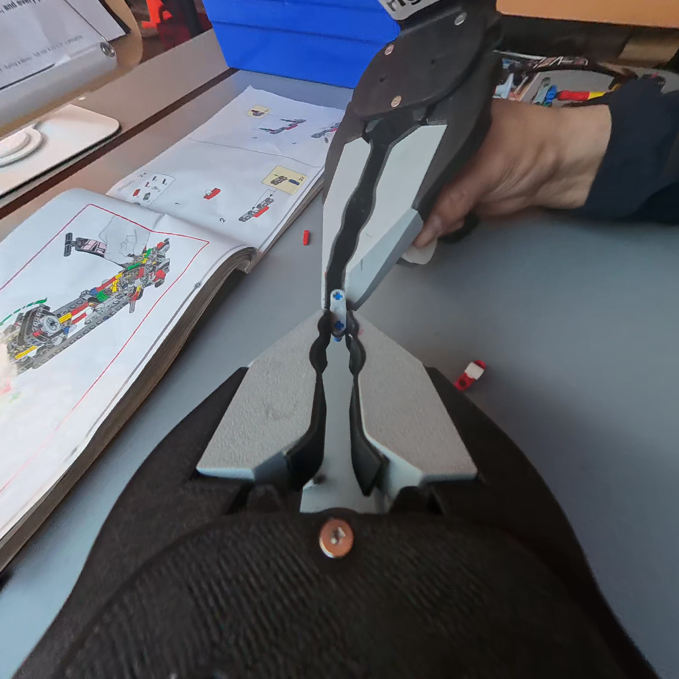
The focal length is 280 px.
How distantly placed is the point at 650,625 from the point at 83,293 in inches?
14.63

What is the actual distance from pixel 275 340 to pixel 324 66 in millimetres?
410

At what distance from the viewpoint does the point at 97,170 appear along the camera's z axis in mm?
316

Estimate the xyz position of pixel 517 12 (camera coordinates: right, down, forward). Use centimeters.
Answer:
(24.6, -45.4, 39.5)

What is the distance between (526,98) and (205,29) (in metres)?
2.292

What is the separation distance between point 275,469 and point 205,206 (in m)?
0.277

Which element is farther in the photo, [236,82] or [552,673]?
[236,82]

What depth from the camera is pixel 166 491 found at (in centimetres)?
6.0

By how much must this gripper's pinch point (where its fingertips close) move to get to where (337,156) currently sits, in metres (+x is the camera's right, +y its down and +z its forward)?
(-0.001, -0.095, 0.019)

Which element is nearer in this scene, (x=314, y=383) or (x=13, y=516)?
(x=314, y=383)

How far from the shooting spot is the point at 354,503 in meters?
0.149

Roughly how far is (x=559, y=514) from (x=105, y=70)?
1.594 feet

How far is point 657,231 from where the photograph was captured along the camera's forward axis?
0.771ft

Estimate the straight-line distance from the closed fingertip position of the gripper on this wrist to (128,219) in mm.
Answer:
221

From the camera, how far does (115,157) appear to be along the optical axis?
0.329 metres

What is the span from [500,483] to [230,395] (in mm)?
72

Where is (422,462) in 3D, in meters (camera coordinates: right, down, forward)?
(0.019, 0.029, 0.066)

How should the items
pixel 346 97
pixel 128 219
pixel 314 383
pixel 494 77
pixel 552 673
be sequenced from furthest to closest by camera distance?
pixel 346 97
pixel 128 219
pixel 494 77
pixel 314 383
pixel 552 673

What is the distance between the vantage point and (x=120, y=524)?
55 millimetres

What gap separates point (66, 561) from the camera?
14.1 centimetres

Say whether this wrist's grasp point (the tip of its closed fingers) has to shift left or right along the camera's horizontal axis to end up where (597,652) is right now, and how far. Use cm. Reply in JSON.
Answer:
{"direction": "right", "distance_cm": 3.6}

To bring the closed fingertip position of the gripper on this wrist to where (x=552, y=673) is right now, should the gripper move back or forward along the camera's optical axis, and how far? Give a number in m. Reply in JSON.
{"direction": "back", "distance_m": 0.115}

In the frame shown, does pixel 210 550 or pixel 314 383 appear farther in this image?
pixel 314 383

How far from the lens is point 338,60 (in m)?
0.370

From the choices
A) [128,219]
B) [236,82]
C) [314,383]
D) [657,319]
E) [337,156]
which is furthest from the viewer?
[236,82]

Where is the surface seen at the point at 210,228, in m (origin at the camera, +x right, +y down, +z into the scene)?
(-0.113, -0.097, 0.250)

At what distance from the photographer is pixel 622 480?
0.148 meters
